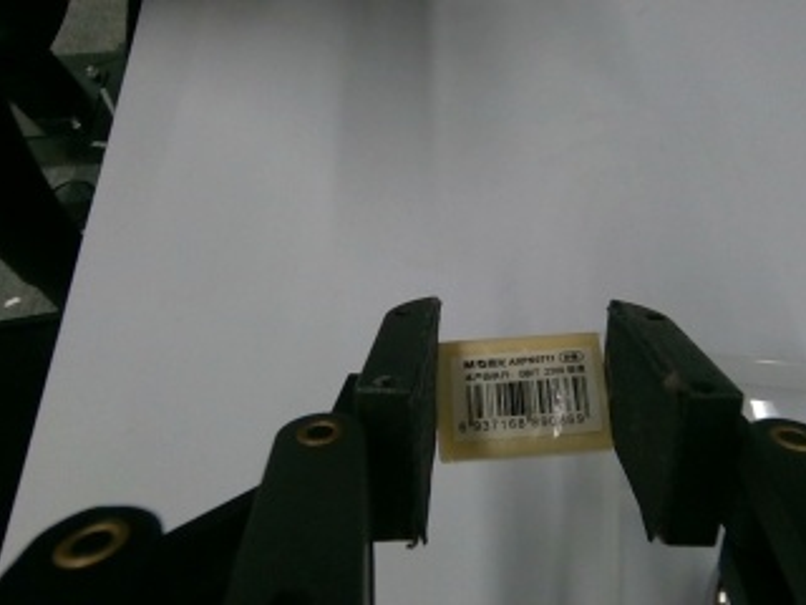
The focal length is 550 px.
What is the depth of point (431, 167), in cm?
21.6
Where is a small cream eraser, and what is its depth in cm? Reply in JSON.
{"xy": [522, 399], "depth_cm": 9.1}
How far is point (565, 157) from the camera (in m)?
0.216
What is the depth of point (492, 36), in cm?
24.7
